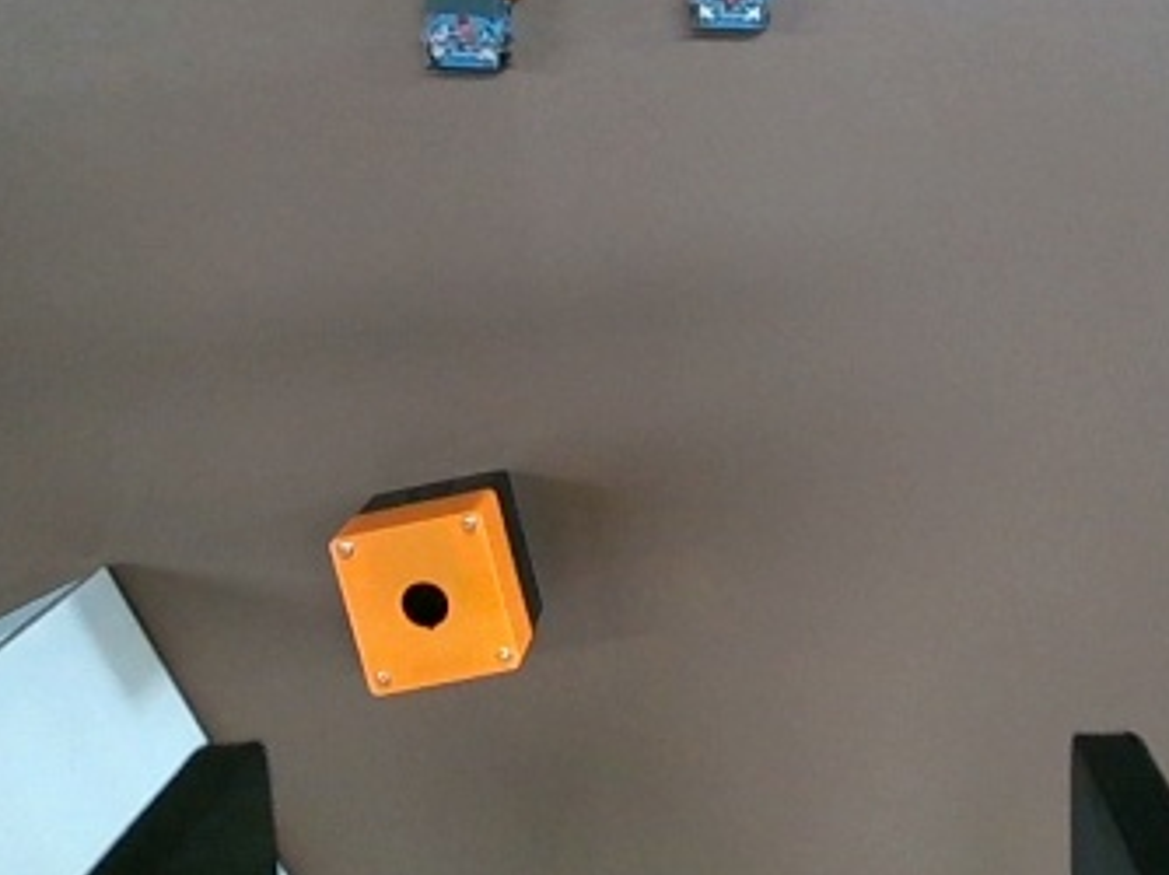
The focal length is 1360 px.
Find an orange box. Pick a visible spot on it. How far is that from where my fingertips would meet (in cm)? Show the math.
Where the fingertips would meet: pixel (675, 761), depth ≈ 16.4 cm
Orange box: pixel (432, 561), depth ≈ 61.7 cm
Forward = object depth - fingertip depth = 61.7 - 16.4 = 45.3 cm
Right of the fingertips ≈ -14.1 cm
Down from the fingertips ≈ 7.4 cm
Total distance = √(forward² + right² + down²) = √(45.3² + (-14.1)² + 7.4²) = 48.0 cm
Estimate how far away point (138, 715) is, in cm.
64.9
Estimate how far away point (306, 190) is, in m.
0.65
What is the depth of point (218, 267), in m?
0.66
